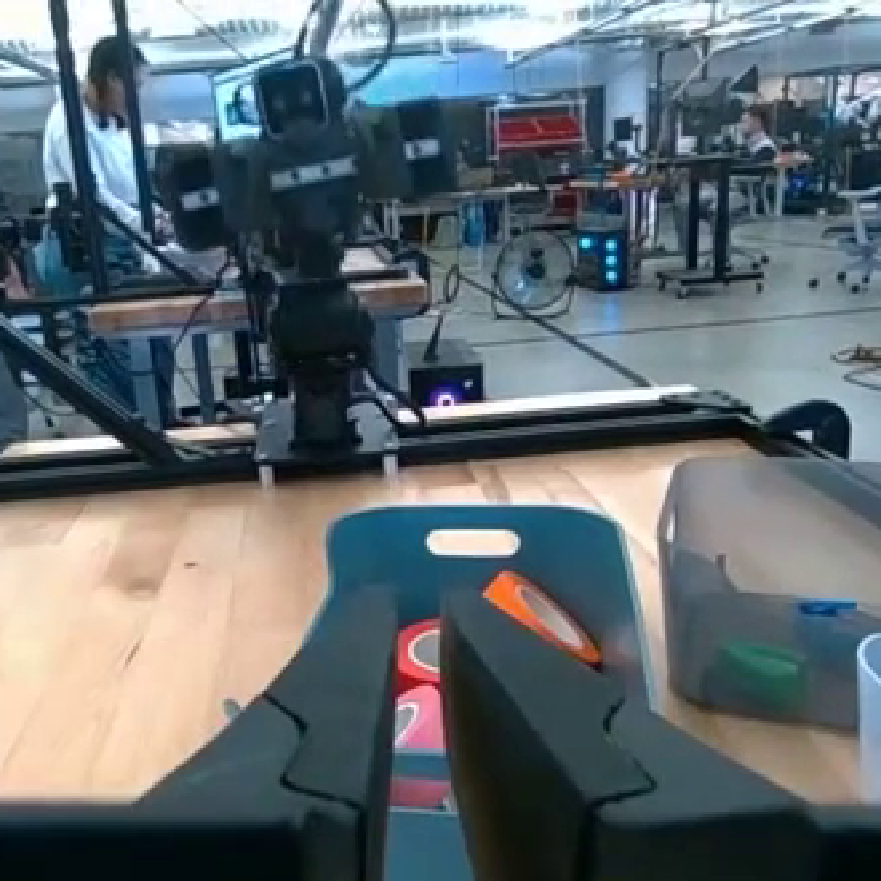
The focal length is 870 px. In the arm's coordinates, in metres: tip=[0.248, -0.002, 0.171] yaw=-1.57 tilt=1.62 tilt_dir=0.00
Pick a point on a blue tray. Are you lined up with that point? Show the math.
Blue tray: at (572, 556)
Spot straight below the gripper: below the picture
Gap right in the picture: about 0.092 m
Gap up in the picture: about 0.300 m
Picture right, in the arm's axes = (cos(yaw), sin(yaw)) = (cos(-1.57), sin(-1.57)) = (0.001, -1.000)
Picture up, in the arm's axes = (-sin(yaw), cos(yaw)) = (1.000, 0.001)
Move = gap right * picture right + gap up * picture up = 0.092 * (0.001, -1.000) + 0.300 * (1.000, 0.001) = (0.300, -0.092) m
Target = tip + move = (0.248, -0.002) + (0.300, -0.092) = (0.548, -0.094) m
Distance to move = sqrt(0.300^2 + (-0.092)^2) = 0.314 m
Lined up (within 0.02 m)? 0.314 >= 0.02, so no
